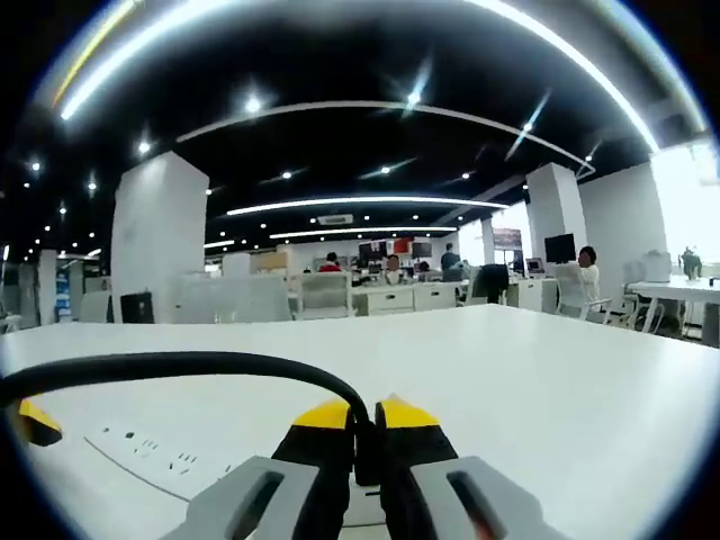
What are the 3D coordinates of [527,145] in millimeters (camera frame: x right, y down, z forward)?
(2664, -2280, 2694)

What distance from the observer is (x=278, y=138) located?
2.821m

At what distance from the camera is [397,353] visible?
35.5cm

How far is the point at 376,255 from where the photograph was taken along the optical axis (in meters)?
4.786

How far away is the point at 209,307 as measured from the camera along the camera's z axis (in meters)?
0.788

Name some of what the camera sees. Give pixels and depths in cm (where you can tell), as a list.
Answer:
- white power strip (152, 459)
- black USB plug (362, 448): 8.8 cm

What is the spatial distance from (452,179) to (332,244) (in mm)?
2917

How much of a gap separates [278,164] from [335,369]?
13.516 ft

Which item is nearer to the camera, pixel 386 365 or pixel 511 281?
pixel 386 365

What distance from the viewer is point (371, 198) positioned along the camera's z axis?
4507 mm

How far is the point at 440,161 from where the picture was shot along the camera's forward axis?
367.9cm

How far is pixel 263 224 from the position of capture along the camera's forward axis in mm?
4759

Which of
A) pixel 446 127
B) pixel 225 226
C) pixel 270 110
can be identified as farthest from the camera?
pixel 225 226

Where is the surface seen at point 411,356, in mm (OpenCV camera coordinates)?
(71, 105, 339)

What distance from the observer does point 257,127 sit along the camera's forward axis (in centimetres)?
247.8

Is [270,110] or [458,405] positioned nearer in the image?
[458,405]

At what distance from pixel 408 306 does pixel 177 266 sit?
2607 millimetres

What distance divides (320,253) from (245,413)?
4.990 m
